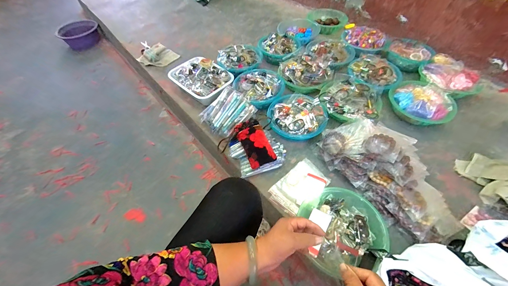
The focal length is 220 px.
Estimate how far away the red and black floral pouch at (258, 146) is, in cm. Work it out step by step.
Edges: (243, 122), (264, 164)
Actual span ≈ 16.9 cm
Apparent span = √((264 - 243)² + (164 - 122)²) = 47 px
Distance from the camera = focal length · actual span / apparent span = 220 · 16.9 / 47 = 79.1 cm
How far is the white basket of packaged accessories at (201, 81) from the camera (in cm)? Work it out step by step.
Edges: (174, 67), (216, 98)
Actual span ≈ 24.3 cm
Apparent span = √((216 - 174)² + (98 - 67)²) = 52 px
Distance from the camera = focal length · actual span / apparent span = 220 · 24.3 / 52 = 102.8 cm
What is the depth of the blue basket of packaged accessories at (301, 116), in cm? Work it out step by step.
Edges: (266, 115), (328, 116)
Actual span ≈ 24.2 cm
Apparent span = √((328 - 266)² + (116 - 115)²) = 62 px
Distance from the camera = focal length · actual span / apparent span = 220 · 24.2 / 62 = 85.9 cm
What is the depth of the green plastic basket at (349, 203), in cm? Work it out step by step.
Edges: (301, 204), (337, 276)
Actual span ≈ 22.7 cm
Apparent span = √((337 - 301)² + (276 - 204)²) = 80 px
Distance from the camera = focal length · actual span / apparent span = 220 · 22.7 / 80 = 62.4 cm
